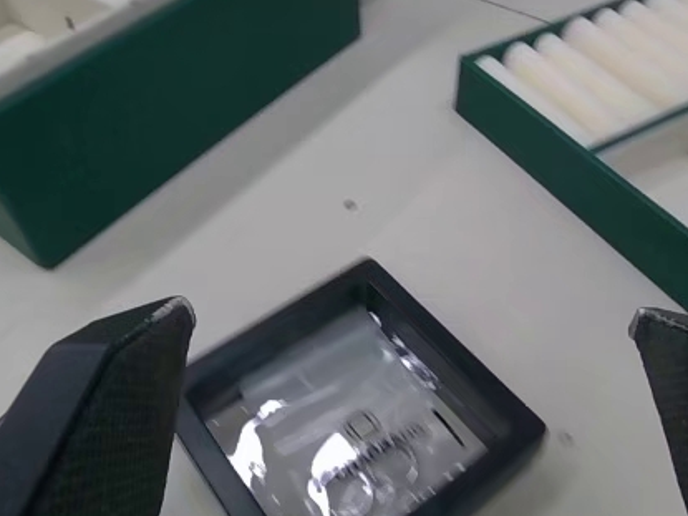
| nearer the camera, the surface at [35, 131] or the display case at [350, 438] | The display case at [350, 438]. |
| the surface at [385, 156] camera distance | 243 mm. |
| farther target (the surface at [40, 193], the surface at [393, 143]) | The surface at [393, 143]. |
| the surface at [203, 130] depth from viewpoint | 236 mm. |
